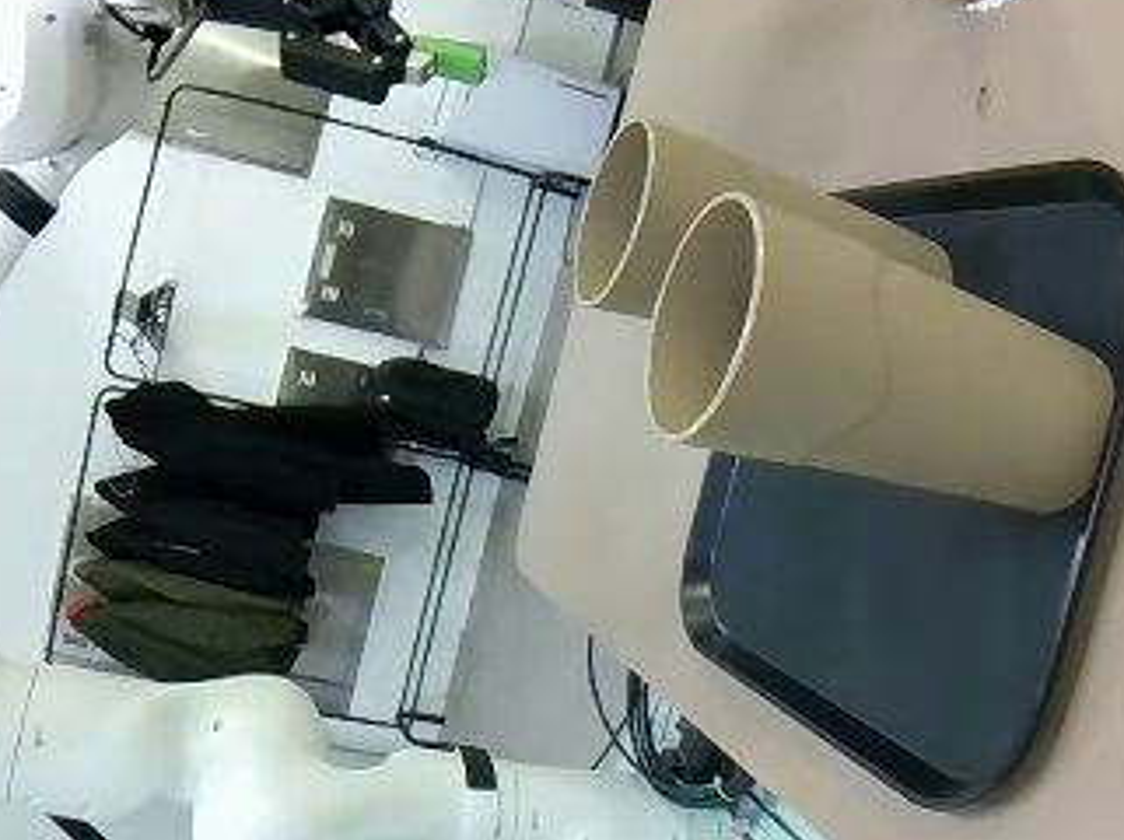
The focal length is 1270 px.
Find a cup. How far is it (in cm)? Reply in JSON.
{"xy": [807, 351], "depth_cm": 38.3}
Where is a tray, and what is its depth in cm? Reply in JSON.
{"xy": [901, 617], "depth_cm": 55.0}
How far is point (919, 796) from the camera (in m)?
0.49
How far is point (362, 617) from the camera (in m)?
4.36
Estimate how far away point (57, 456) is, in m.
4.12
